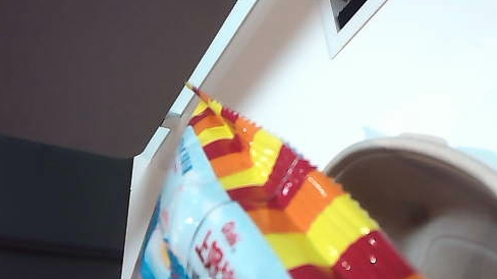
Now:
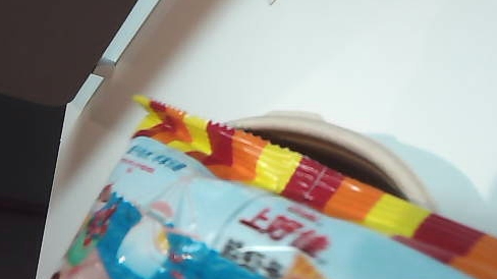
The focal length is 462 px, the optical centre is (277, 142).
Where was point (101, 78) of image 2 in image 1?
[168, 130]
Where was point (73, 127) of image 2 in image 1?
[142, 177]
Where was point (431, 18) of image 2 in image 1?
[494, 68]
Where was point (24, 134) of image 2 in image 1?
[84, 184]
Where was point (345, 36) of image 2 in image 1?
[411, 85]
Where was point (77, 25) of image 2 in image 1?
[148, 86]
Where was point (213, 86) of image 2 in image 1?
[282, 134]
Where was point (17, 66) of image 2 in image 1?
[94, 126]
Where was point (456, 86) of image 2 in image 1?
out of view
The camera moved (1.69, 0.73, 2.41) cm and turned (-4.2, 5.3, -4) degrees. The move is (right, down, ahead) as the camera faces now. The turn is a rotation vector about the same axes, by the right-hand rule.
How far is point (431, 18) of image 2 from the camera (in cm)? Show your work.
Match in image 1: (494, 68)
Lens distortion: small
Corrected for the turn = (494, 68) rotated by (4.2, -5.3, 4) degrees = (452, 50)
Shift in y = 50 - 18 = 32 px
Pixels from centre = 50 - 142 = -92 px
Depth = (focal length * move down - pixels from centre * move ahead) / shift = (462 * 0.73 - (-92) * 2.41) / 32 = (337.26 - (-221.72)) / 32 = 558.98 / 32 = 17.5 cm
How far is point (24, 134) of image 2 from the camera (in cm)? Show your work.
Match in image 1: (84, 184)
Lens distortion: small
Corrected for the turn = (84, 184) rotated by (4.2, -5.3, 4) degrees = (31, 135)
Shift in x = 31 - 24 = 7 px, too small to triangulate
Depth: about 273.6 cm
